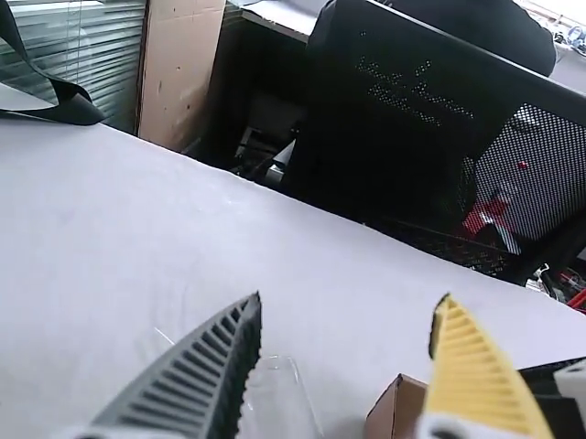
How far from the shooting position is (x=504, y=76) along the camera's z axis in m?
0.53

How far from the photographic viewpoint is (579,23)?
219.2 cm

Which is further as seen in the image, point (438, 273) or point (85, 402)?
point (438, 273)

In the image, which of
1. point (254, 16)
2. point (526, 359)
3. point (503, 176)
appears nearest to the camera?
point (526, 359)

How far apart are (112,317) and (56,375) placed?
0.06 meters

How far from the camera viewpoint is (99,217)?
39.7 cm

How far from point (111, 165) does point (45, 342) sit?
250 millimetres

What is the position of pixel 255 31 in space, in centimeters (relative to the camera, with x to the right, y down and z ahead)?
(-18.5, -89.8, 196.1)

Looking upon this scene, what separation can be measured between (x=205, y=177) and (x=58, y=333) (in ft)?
0.88

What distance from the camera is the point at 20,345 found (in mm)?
270

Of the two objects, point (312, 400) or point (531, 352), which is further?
point (531, 352)

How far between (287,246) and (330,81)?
0.897 ft

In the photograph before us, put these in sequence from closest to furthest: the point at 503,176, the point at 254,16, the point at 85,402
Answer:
the point at 85,402 < the point at 503,176 < the point at 254,16

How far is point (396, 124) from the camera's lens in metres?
0.60

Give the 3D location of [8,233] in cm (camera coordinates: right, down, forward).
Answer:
(-23.7, 1.0, 34.4)

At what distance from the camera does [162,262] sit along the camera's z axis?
0.37 meters

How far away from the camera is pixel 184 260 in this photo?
385 mm

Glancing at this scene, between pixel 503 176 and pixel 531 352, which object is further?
pixel 503 176

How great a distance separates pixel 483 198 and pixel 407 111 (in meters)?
0.20

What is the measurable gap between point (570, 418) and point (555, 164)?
560 mm

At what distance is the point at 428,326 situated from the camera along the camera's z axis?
16.34 inches

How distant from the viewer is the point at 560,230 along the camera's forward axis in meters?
0.66

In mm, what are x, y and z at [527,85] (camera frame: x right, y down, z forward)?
(300, -174, 532)
